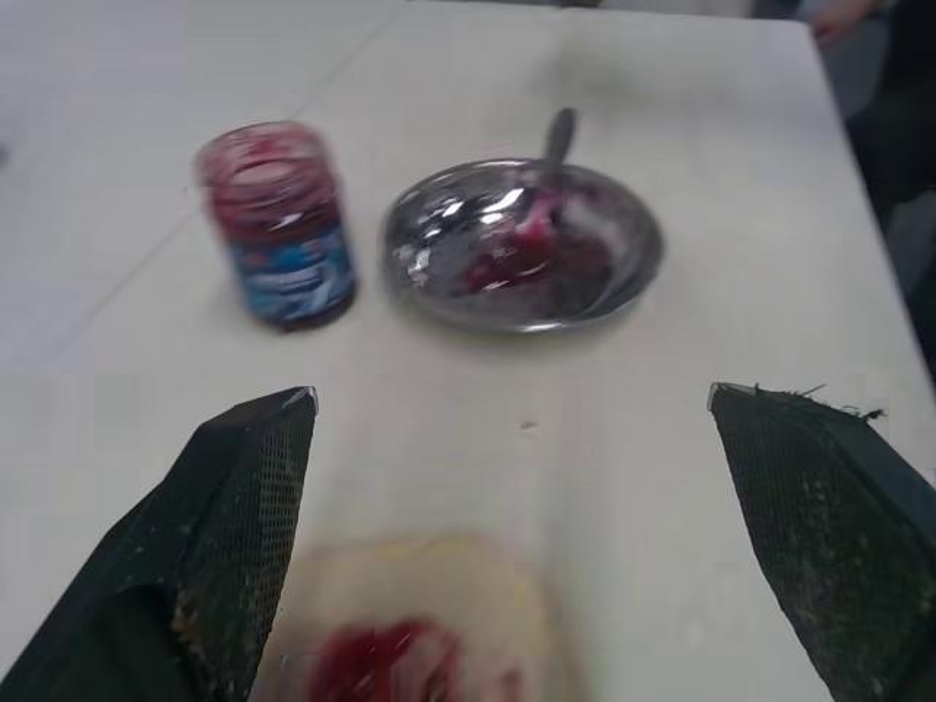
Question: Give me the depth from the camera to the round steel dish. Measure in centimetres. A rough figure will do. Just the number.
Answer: 30

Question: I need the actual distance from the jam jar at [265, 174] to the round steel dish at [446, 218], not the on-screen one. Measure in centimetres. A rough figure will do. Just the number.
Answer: 10

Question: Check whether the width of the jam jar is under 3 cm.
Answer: no

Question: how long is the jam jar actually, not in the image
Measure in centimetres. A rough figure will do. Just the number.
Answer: 9

